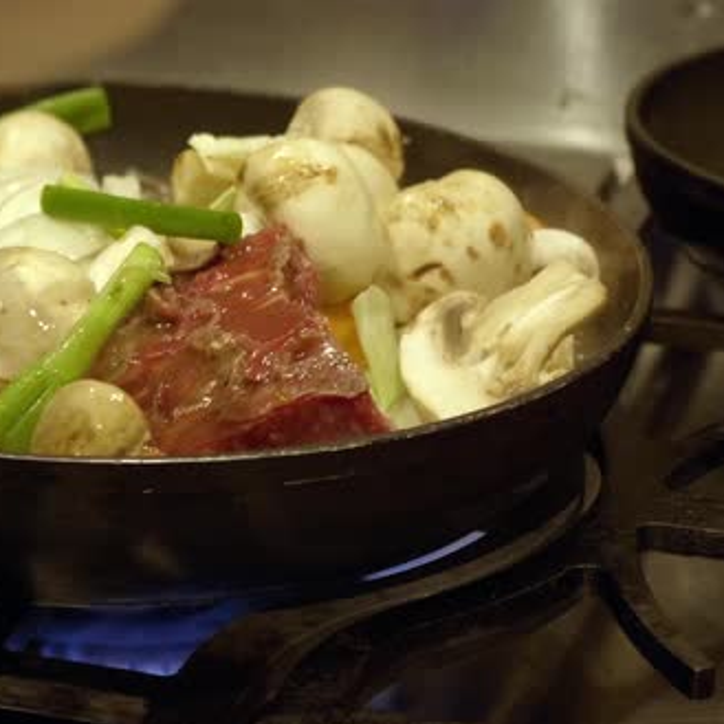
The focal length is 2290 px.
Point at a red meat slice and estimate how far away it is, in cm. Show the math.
Pixel: (240, 357)
Endpoints: (111, 342), (362, 375)
Size in pixels = √((362 − 111)² + (375 − 342)²) = 253 px
Physical size ≈ 6.5 cm
Distance from the camera = focal length × physical size / size in pixels = 2290 × 6.5 / 253 = 58.8 cm
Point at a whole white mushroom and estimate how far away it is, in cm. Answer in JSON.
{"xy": [9, 313], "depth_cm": 59.8}
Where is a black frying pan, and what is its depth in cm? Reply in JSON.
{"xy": [106, 498], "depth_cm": 53.2}
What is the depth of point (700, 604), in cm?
63.6
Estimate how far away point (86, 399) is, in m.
0.56
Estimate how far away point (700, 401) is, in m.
0.72
